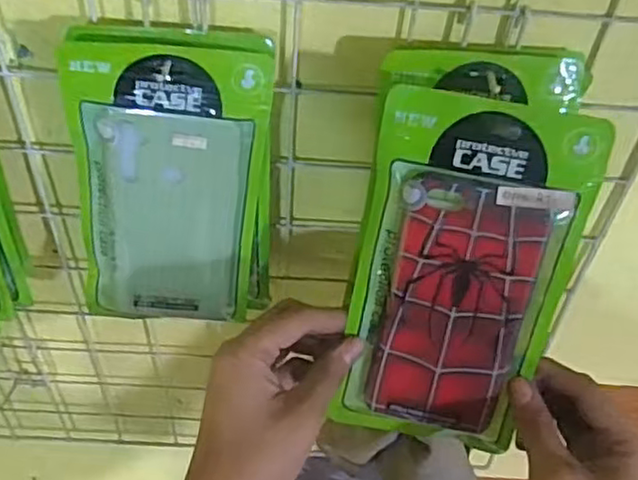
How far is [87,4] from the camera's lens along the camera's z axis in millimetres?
370

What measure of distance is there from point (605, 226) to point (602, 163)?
0.545 ft

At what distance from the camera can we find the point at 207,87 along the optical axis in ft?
1.18

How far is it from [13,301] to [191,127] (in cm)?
20.1

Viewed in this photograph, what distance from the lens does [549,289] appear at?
358mm

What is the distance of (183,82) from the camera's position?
357 millimetres

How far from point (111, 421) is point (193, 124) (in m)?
0.45

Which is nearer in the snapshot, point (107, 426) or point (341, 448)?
point (341, 448)

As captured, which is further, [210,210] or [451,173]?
[210,210]

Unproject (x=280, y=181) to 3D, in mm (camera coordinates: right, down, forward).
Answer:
(-27, -41, 457)

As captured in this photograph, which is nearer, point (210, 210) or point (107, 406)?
point (210, 210)

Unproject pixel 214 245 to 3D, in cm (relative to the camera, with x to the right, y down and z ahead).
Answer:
(-6.9, 0.4, 43.2)

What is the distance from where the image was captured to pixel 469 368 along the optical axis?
1.235ft

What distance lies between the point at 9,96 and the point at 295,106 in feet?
0.59

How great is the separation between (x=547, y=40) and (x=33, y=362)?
0.52 m

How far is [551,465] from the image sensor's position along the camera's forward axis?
0.34m

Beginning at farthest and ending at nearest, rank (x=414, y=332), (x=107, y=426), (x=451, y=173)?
(x=107, y=426) → (x=414, y=332) → (x=451, y=173)

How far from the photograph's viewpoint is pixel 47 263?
0.53 m

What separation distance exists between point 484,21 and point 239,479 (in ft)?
0.93

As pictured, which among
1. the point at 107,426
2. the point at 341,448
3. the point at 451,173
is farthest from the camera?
the point at 107,426

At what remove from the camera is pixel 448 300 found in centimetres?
36.0

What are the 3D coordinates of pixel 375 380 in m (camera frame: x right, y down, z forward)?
(0.034, 0.083, 0.390)

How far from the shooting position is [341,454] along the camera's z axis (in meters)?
0.63
